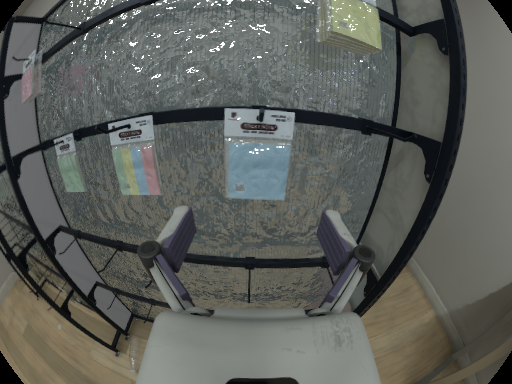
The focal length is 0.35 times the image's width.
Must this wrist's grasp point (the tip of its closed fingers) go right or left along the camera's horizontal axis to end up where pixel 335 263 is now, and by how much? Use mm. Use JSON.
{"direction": "right", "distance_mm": 49}

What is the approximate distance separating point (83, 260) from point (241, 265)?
5.584 ft

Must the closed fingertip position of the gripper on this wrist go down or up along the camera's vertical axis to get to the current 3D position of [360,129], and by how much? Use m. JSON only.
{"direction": "up", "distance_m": 0.125}

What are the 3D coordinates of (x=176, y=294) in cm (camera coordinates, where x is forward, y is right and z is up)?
(6.4, -3.4, -4.4)

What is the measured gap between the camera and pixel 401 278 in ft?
3.354

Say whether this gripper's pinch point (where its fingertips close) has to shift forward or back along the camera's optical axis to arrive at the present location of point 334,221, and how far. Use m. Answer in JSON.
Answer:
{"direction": "back", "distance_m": 0.020}

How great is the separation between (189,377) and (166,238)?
0.263 feet

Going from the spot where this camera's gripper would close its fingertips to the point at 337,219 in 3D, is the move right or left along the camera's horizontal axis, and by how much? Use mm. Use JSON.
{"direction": "right", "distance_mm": 56}

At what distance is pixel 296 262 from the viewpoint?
391 millimetres

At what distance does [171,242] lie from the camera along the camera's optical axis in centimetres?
9.3

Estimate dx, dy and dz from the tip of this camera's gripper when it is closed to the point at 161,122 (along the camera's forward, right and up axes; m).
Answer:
(0.110, -0.150, 0.132)

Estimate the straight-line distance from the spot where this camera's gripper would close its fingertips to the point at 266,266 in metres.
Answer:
0.300

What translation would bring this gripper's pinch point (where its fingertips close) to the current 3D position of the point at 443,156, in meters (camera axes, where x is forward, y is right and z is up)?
(0.037, 0.295, 0.078)

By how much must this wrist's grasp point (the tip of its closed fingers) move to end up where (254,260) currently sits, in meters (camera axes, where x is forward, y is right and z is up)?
(0.256, -0.004, -0.133)

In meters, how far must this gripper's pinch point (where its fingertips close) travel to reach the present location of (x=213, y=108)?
0.188

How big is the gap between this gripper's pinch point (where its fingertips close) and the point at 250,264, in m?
0.290

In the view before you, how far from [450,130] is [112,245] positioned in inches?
30.38

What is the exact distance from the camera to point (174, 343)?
0.116ft

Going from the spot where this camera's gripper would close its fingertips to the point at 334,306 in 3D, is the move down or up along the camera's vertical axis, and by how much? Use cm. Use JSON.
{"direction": "down", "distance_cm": 3.0}

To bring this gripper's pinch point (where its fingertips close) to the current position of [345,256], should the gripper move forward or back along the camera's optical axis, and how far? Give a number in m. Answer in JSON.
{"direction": "back", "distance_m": 0.042}
